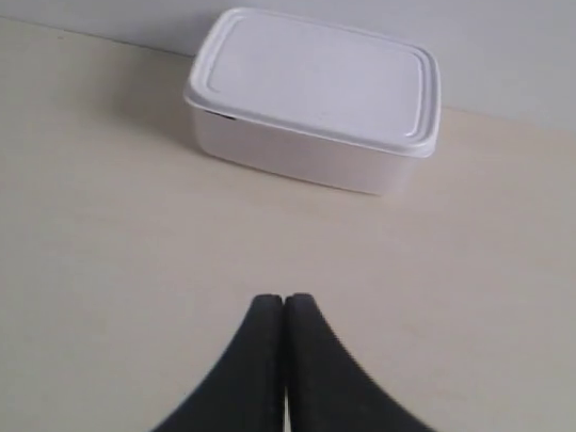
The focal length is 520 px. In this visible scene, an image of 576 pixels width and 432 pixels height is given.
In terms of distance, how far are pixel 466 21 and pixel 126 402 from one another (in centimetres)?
38.0

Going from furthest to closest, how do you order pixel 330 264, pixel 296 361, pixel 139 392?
1. pixel 330 264
2. pixel 139 392
3. pixel 296 361

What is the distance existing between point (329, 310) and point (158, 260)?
12.4 cm

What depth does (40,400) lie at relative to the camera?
0.308 meters

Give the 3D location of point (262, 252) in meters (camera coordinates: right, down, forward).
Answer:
(-0.018, 0.026, 0.386)

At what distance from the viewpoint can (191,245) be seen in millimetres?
383

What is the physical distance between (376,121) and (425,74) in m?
0.079

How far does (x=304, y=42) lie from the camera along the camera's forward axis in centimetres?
44.5

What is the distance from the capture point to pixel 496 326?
1.209ft

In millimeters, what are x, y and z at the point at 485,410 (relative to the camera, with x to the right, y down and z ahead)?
(120, 118, 333)

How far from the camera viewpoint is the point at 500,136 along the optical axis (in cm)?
49.4

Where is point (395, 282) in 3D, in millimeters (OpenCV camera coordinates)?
(77, 47, 382)

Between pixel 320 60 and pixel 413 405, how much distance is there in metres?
0.269

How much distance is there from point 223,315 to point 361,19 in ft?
0.906

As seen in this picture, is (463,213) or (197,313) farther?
(463,213)

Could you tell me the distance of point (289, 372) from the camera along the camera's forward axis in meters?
0.098

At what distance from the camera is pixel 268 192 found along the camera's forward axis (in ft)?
1.386

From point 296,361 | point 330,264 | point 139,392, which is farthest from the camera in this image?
point 330,264

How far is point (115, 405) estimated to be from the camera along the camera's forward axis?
310 millimetres

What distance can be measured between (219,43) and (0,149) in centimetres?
19.8

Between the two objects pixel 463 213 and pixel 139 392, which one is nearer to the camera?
pixel 139 392

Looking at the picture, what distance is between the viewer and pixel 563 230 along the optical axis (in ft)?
1.408
